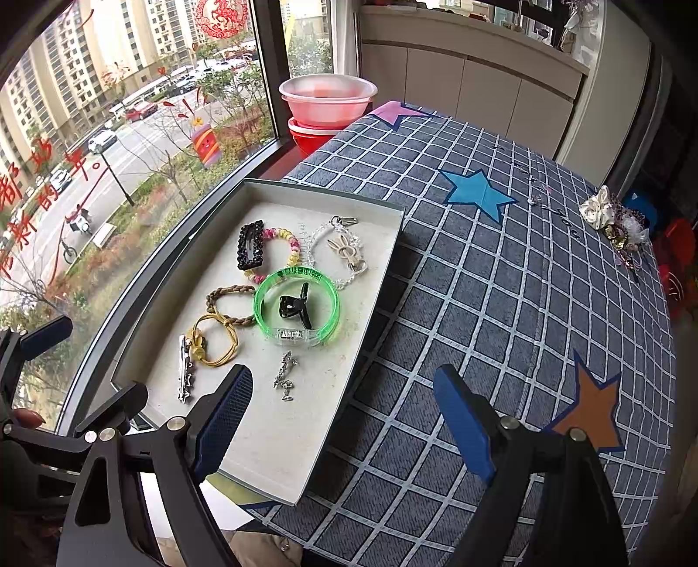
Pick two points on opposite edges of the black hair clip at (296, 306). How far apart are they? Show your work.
Real size ~ 2.4 cm
Edges: (279, 308), (306, 306)
Size in pixels = sqrt((306 - 279)**2 + (308 - 306)**2) = 27 px
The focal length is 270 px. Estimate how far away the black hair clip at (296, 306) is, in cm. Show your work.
Distance = focal length * real size / size in pixels = 270 * 2.4 / 27 = 24.0 cm
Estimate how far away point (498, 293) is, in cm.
25.0
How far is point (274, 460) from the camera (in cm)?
18.1
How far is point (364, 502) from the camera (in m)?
0.164
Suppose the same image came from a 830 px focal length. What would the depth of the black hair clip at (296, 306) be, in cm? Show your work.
Distance = focal length * real size / size in pixels = 830 * 2.4 / 27 = 73.8 cm
